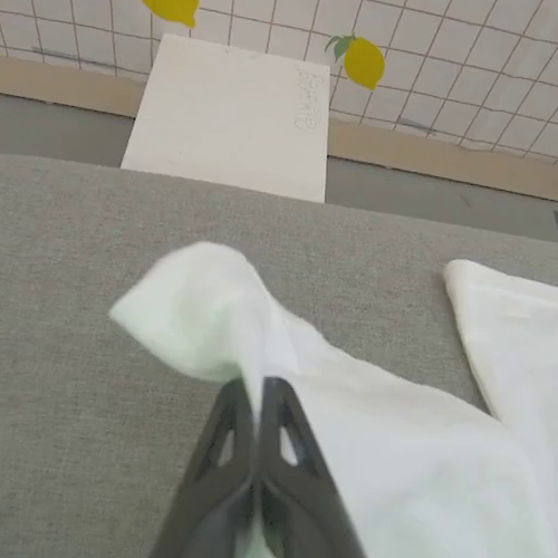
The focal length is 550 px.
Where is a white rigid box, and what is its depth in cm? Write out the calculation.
Location: (230, 115)
Edge pixels: (142, 100), (327, 133)
Size in pixels = √((327 − 142)² + (133 − 100)²) = 188 px
Real size ≈ 22.1 cm
Depth = focal length × real size ÷ size in pixels = 550 × 22.1 ÷ 188 = 64.7 cm
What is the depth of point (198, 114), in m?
0.642
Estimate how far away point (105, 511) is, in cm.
20.4
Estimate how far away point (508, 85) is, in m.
0.708
